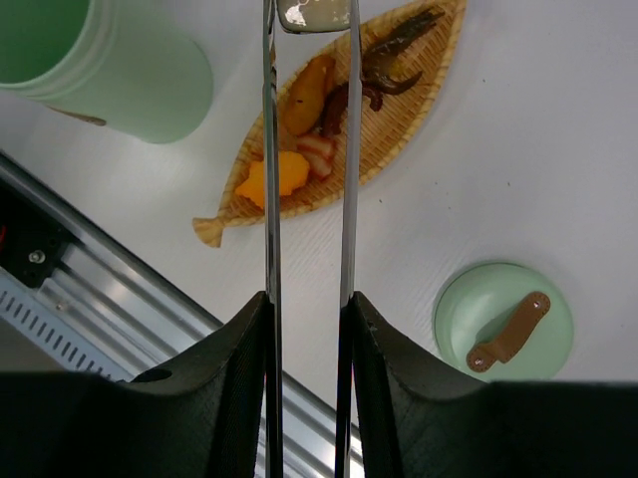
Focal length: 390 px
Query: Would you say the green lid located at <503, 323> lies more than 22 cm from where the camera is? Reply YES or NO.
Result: YES.
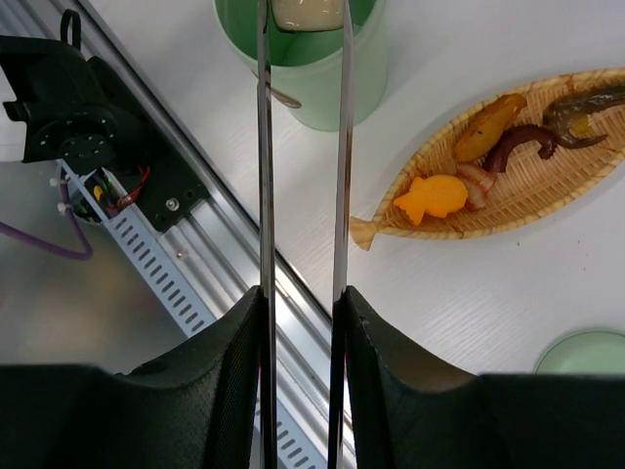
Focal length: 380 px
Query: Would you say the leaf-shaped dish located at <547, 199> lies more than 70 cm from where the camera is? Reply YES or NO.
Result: NO.
